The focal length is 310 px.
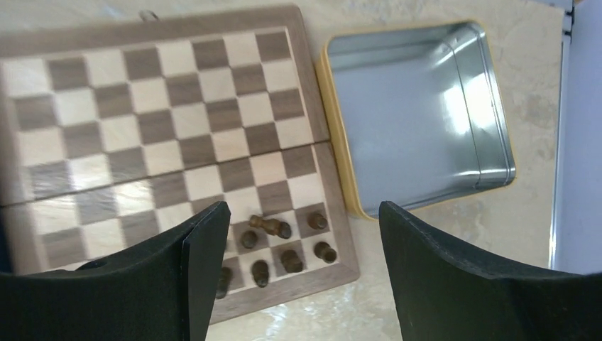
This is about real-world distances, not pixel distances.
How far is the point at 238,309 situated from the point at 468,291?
26.0 centimetres

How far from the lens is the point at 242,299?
28.7cm

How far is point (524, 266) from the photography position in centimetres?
7.3

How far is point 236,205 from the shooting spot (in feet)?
0.950

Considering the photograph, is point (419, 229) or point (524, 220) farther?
point (524, 220)

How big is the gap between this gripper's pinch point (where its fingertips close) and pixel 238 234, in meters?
0.158

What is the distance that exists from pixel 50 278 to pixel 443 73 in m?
0.405

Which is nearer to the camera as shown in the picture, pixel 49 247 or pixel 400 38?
pixel 49 247

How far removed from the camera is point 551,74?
1.340ft

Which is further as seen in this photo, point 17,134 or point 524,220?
point 524,220

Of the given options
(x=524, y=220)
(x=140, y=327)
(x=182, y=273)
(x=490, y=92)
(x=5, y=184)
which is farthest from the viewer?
(x=524, y=220)

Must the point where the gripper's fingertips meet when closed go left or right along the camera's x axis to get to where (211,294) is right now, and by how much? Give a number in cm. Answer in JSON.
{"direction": "left", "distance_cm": 3.6}

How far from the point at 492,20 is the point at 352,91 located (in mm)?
223

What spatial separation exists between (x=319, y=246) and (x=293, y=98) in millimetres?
148

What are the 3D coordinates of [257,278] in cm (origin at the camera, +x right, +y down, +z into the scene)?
(-4.4, 9.2, 27.7)

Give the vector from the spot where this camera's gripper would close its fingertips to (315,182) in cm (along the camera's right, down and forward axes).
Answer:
(1.0, -0.8, 15.7)

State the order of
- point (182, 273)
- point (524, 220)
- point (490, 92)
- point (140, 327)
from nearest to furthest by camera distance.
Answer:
point (140, 327) → point (182, 273) → point (490, 92) → point (524, 220)

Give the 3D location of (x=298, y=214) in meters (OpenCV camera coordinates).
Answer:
(-0.008, 0.037, 0.301)

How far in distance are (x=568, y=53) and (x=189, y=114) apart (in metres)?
0.524

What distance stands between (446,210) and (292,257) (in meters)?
0.197

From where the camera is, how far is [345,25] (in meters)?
0.350

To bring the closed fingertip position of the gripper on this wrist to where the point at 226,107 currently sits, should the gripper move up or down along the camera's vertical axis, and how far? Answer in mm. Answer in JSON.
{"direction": "up", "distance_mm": 80}

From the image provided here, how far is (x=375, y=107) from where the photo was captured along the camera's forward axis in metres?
0.349

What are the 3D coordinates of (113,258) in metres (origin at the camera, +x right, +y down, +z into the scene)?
(-0.051, 0.022, 0.081)

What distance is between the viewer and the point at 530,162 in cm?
39.3

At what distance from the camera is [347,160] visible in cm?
28.6

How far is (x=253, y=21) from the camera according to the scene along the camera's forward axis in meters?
0.304
